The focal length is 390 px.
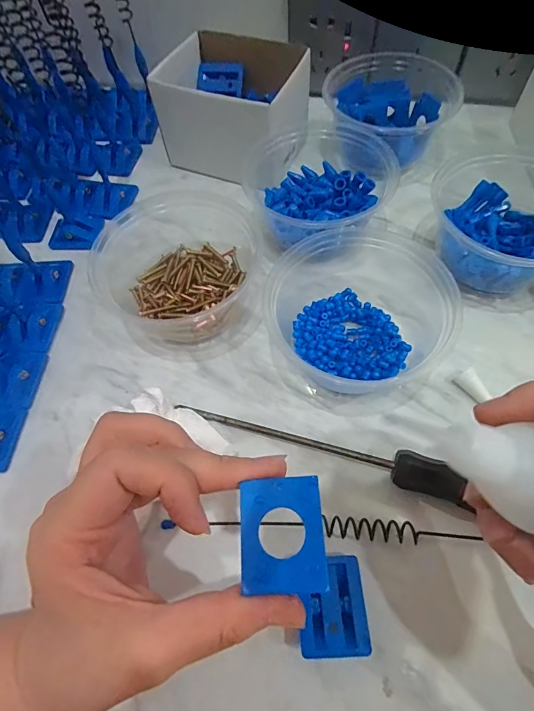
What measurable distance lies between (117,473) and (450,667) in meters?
0.200

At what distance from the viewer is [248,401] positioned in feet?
0.912

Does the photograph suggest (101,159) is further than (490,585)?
Yes

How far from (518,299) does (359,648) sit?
0.263m

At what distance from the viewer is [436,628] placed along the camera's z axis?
211mm

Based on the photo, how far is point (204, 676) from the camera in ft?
0.684

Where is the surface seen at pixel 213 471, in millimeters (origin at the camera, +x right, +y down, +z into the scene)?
(-22, 47, 160)

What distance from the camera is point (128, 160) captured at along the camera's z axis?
0.399 m

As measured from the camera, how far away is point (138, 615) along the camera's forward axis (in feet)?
0.483

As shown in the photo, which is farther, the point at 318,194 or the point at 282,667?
the point at 318,194

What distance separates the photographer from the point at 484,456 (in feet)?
0.394

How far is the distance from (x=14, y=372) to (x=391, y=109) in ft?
1.315

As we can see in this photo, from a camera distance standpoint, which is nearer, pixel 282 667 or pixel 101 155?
pixel 282 667

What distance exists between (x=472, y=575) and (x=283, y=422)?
0.454ft

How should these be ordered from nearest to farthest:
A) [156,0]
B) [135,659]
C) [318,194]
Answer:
[135,659]
[318,194]
[156,0]

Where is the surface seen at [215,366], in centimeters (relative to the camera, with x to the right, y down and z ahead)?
(-3.8, 0.8, 29.4)

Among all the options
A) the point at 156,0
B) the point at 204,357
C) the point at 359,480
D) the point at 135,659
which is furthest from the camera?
the point at 156,0

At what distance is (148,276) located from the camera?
12.13 inches

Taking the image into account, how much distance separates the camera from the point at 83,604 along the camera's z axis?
14.5 centimetres

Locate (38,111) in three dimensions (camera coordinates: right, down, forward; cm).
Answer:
(-23.7, -25.3, 41.0)

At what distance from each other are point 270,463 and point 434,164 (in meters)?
0.354

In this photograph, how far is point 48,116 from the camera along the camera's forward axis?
1.343 feet
